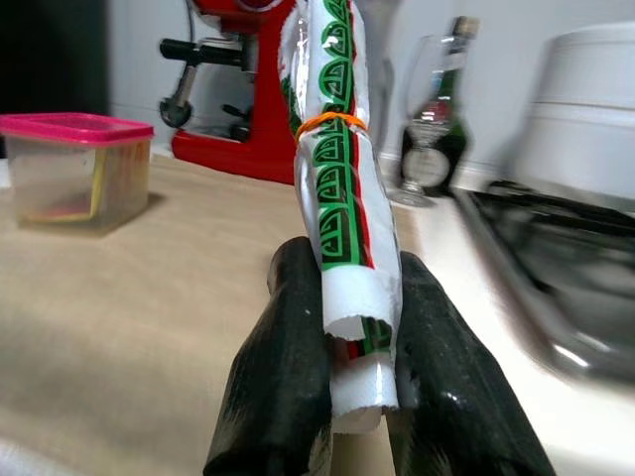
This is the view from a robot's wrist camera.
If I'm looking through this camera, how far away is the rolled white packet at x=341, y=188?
Looks like 0.076 m.
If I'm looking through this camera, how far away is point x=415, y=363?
Looks like 0.060 m.
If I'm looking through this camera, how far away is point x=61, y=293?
Looks like 0.184 m.
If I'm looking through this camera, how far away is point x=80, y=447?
Looks like 0.173 m.
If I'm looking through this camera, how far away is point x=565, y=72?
Looks like 0.426 m.
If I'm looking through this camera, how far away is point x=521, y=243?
Looks like 0.347 m.
